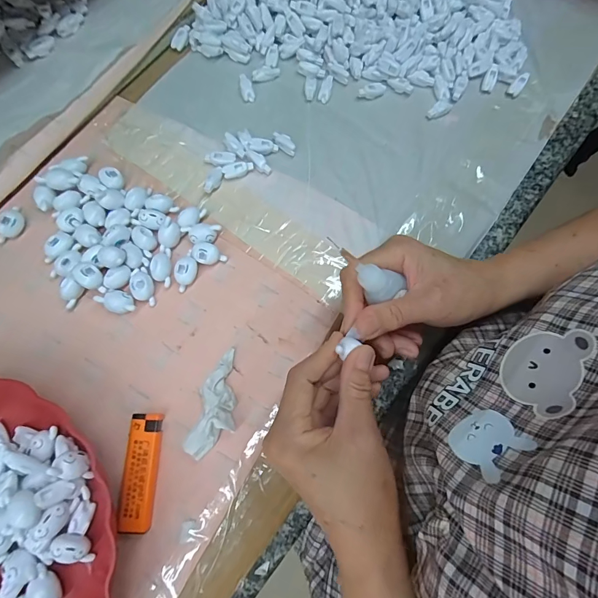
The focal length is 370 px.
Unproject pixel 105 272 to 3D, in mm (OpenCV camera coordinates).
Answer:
(-163, -23, 314)

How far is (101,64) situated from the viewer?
1.198ft

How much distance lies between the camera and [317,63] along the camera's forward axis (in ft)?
1.280

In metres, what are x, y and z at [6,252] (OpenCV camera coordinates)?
(-0.262, -0.041, 0.333)

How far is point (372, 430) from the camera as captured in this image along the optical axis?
0.716 feet

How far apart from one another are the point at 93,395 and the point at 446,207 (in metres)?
0.348

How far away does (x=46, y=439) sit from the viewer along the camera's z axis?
271mm

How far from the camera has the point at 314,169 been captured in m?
0.358

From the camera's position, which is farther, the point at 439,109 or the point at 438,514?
the point at 439,109

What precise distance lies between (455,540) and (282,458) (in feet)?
0.311

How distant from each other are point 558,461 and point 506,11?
474 mm

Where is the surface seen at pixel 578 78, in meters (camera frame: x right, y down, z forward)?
(0.302, -0.238, 0.403)

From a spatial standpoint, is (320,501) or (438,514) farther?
(320,501)

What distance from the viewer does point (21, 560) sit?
24.7 centimetres

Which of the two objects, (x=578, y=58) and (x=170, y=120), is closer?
(x=170, y=120)

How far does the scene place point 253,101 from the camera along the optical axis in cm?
37.8

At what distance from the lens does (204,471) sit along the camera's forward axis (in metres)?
0.281

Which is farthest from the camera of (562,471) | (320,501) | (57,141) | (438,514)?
(57,141)

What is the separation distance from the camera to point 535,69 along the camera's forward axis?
0.398 meters

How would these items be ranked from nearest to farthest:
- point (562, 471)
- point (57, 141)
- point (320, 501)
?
point (562, 471) < point (320, 501) < point (57, 141)

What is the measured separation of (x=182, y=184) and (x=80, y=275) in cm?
12.3

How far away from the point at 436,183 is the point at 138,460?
351mm

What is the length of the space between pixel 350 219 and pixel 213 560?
0.963 feet
